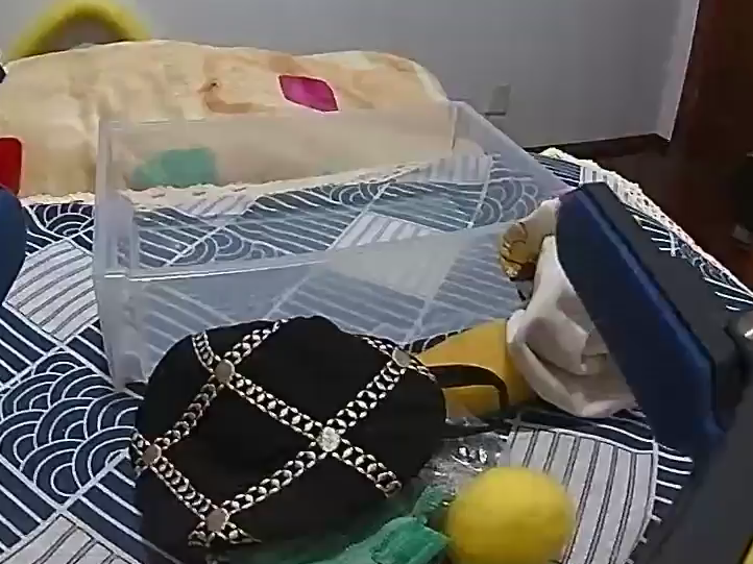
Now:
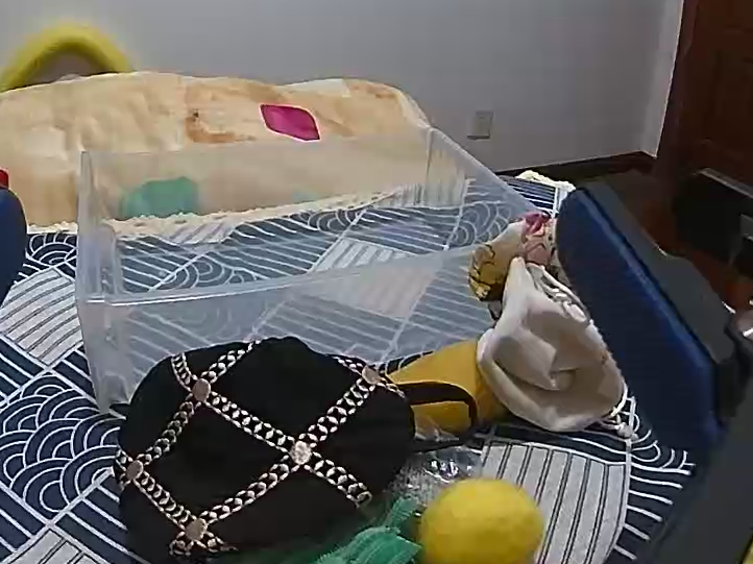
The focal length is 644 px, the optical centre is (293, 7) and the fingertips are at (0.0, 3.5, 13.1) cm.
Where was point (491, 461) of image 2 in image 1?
[518, 448]
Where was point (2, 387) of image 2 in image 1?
[13, 364]
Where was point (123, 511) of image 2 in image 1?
[138, 496]
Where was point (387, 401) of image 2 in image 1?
[418, 386]
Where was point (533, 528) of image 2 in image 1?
[562, 518]
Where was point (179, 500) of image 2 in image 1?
[200, 489]
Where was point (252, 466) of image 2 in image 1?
[277, 453]
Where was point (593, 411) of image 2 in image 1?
[620, 397]
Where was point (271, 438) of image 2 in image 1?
[297, 424]
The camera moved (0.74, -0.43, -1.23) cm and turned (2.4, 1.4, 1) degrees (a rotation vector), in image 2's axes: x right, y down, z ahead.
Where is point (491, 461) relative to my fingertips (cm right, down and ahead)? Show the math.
Same point in image 1: (518, 448)
Lens distortion: too large to triangulate
Depth by eye ≈ 23.3 cm
Right of the camera ≈ 9.2 cm
Down from the camera ≈ 21.1 cm
From the fingertips = (right, down, depth) − fingertips = (9.2, 21.1, 23.3) − (0.0, 3.5, 13.1) = (9.2, 17.6, 10.2) cm
If I closed now, would that point be between the fingertips? no
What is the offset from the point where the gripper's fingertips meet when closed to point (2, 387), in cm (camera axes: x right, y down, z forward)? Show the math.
Same point in image 1: (13, 364)
Lens distortion: too large to triangulate
Depth by eye ≈ 26.8 cm
Right of the camera ≈ -15.2 cm
Down from the camera ≈ 19.9 cm
From the fingertips = (right, down, depth) − fingertips = (-15.2, 19.9, 26.8) − (0.0, 3.5, 13.1) = (-15.2, 16.4, 13.7) cm
If I closed now, would that point be between the fingertips? no
